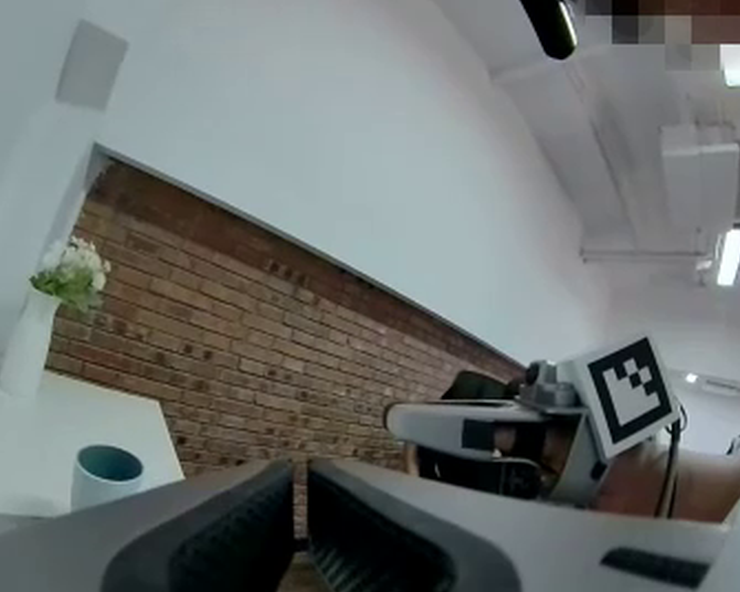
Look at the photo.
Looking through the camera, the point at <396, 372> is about 69 in away.
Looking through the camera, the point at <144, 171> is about 32 in away.
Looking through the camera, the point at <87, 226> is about 31 in away.
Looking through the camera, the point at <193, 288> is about 41 in away.
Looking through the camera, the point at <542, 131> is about 91 in away.
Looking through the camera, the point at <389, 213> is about 56 in away.
